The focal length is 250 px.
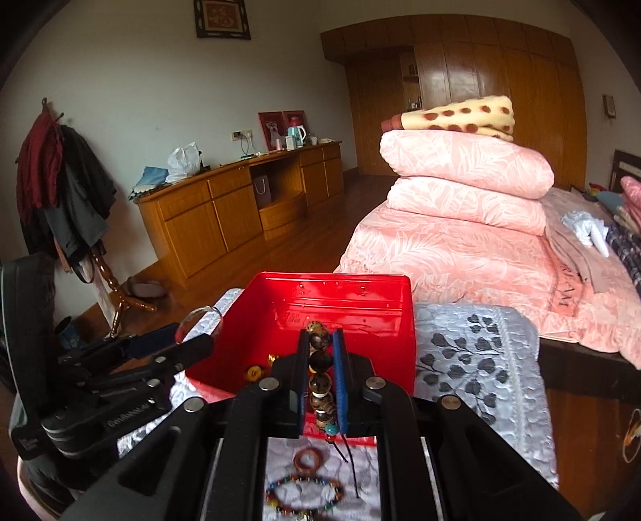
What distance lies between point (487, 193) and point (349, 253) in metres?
0.55

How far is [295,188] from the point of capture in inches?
91.15

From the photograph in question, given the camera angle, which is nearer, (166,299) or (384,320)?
(384,320)

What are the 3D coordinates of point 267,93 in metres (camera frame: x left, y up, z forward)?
(0.588, 1.976, 2.132)

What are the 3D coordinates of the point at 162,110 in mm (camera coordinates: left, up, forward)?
(1261, 1298, 1336)

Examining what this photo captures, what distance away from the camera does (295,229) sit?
7.031ft

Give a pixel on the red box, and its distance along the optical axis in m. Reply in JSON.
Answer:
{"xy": [332, 280], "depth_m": 0.388}

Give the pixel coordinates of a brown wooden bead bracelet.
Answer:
(319, 362)

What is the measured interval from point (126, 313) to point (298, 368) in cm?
190.6

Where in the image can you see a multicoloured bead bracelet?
(304,493)

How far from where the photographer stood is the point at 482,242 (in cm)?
65.2

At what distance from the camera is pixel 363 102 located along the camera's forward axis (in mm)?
3248

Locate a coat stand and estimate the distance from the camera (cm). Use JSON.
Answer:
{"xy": [109, 282], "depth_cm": 110.7}

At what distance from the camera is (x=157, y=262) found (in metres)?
1.66

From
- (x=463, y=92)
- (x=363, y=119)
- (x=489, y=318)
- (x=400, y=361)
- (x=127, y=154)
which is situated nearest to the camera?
(x=400, y=361)

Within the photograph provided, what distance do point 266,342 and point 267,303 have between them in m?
0.08

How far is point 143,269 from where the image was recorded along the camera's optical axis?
1.57 m

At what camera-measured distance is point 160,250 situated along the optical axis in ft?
4.99

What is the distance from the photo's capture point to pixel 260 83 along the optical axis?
6.619 feet

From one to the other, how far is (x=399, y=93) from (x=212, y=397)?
4.05m

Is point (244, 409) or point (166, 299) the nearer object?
point (244, 409)
